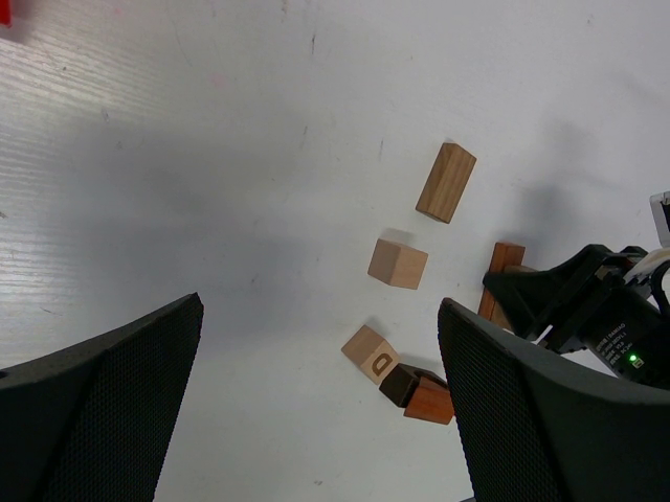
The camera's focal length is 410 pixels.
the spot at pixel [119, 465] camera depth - 95 mm.
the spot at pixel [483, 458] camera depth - 101 mm.
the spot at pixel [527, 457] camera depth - 78 mm.
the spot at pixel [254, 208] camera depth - 268 mm.
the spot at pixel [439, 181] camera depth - 326 mm.
